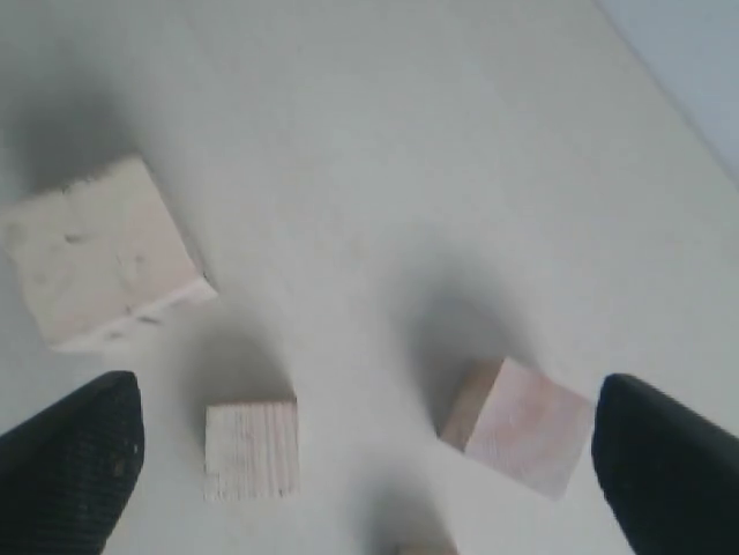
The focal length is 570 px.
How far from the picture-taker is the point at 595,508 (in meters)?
0.373

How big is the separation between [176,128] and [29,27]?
0.407 feet

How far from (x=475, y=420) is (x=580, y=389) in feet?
0.360

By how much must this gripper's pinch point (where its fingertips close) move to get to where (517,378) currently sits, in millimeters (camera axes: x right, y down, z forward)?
(82, 35, 197)

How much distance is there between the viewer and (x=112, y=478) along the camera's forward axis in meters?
0.106

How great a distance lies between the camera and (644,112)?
42.6 cm

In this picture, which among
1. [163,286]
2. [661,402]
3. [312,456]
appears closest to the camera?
[661,402]

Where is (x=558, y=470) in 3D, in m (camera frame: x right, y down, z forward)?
(0.103, 0.117, 0.312)

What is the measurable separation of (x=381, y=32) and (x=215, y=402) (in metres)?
0.284

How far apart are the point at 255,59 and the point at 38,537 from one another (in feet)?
1.214

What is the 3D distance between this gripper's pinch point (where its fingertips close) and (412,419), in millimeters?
263

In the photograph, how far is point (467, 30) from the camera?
427mm

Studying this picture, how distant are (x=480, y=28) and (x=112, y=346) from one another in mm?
338

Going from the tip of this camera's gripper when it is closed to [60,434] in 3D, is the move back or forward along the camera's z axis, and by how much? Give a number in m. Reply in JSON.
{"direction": "back", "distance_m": 0.030}

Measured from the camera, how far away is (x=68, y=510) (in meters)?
0.093

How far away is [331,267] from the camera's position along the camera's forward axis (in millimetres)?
384

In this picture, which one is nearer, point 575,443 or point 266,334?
point 575,443

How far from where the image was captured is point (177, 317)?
36.3 cm

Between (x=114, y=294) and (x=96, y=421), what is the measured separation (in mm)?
210

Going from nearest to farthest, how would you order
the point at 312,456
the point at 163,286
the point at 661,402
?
the point at 661,402 → the point at 163,286 → the point at 312,456

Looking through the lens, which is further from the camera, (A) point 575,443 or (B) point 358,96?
(B) point 358,96

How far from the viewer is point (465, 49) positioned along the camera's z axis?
42.4 cm

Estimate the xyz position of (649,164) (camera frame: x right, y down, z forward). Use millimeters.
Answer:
(206, -65, 419)

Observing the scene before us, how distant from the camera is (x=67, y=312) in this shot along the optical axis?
0.942 feet

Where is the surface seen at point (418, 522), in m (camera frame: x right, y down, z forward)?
(0.032, 0.168, 0.361)

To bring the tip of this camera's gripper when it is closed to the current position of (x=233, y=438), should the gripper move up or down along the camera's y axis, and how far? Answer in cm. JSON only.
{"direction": "down", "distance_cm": 6.8}

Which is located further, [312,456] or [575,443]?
[312,456]
